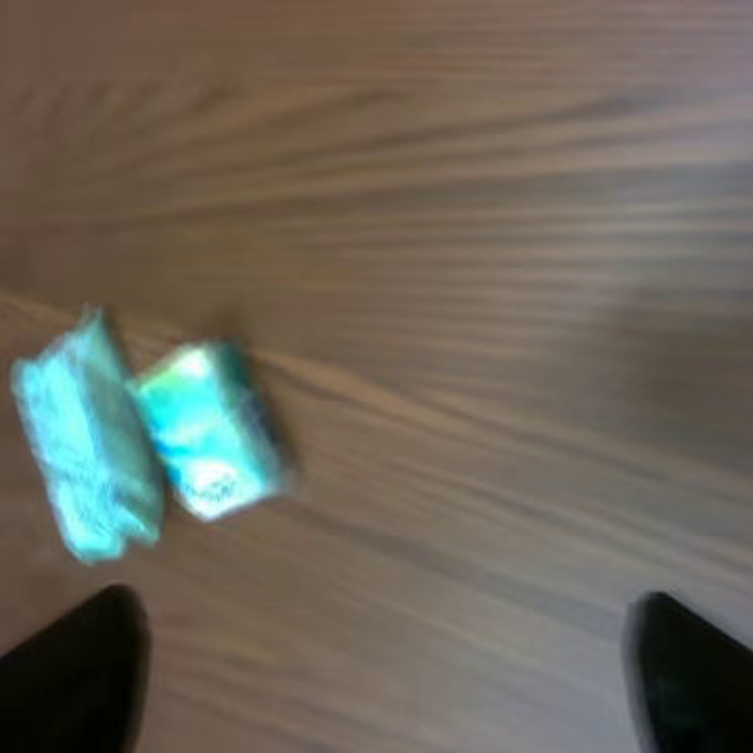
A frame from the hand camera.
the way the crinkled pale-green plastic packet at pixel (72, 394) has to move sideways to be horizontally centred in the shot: right.
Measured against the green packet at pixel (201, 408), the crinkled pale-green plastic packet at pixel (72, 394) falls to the left in the image.
